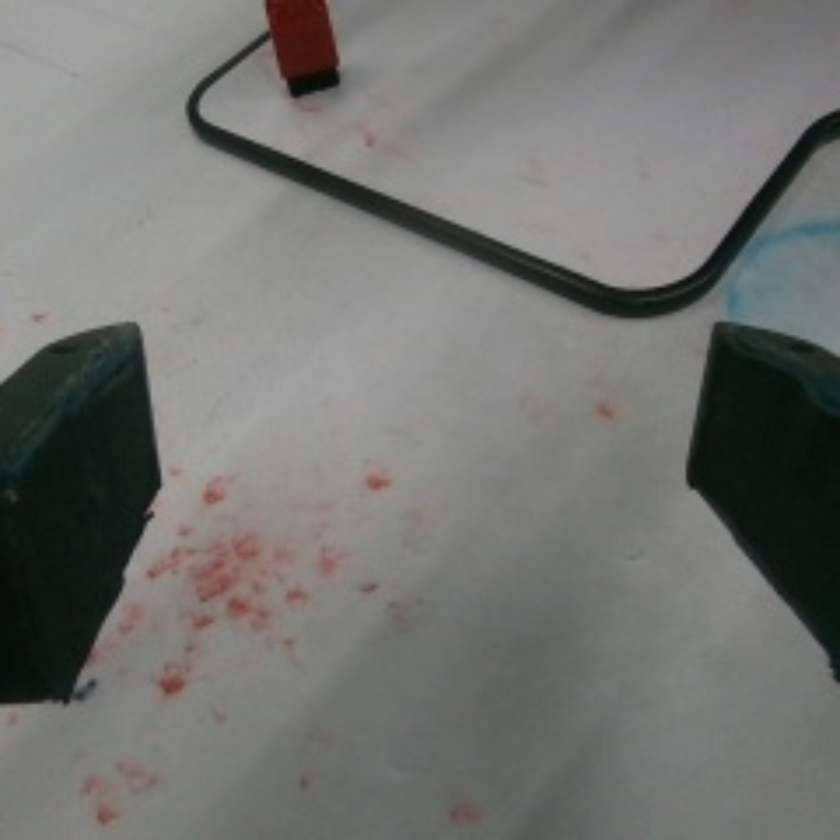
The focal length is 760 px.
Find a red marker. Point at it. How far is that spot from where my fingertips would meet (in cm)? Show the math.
Where the fingertips would meet: at (419, 387), depth ≈ 10.8 cm
Red marker: at (320, 71), depth ≈ 21.2 cm
Forward = object depth − fingertip depth = 21.2 − 10.8 = 10.4 cm
Right of the fingertips ≈ -2.3 cm
Down from the fingertips ≈ -9.3 cm
Total distance = √(forward² + right² + down²) = √(10.4² + (-2.3)² + (-9.3)²) = 14.1 cm
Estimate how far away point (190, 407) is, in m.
0.163
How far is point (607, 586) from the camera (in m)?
0.127
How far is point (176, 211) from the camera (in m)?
0.202
